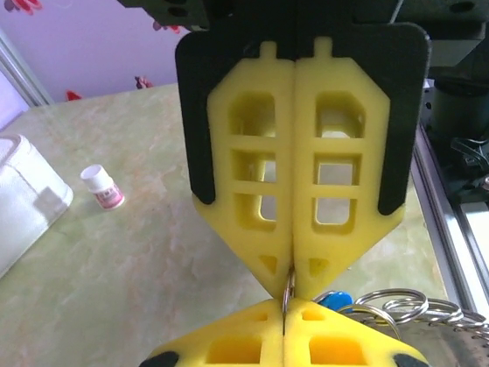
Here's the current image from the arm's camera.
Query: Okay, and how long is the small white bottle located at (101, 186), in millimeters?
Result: 56
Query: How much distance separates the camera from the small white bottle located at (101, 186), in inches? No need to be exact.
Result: 15
